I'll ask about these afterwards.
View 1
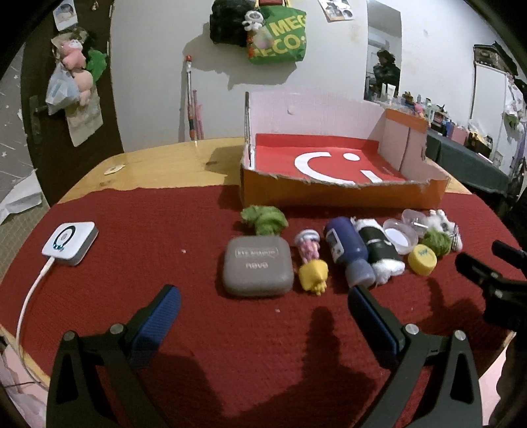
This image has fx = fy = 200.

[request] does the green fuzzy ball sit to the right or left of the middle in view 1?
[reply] right
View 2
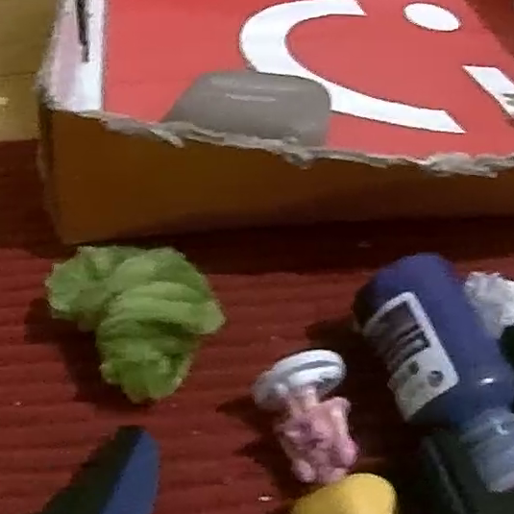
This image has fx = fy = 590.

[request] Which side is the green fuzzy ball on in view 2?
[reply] left
